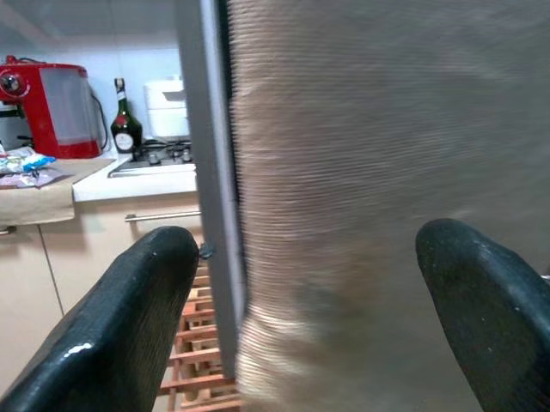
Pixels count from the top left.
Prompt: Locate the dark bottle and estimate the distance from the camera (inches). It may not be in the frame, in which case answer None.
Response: (125, 130), 37.3 inches

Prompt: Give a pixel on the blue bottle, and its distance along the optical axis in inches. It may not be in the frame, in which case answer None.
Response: None

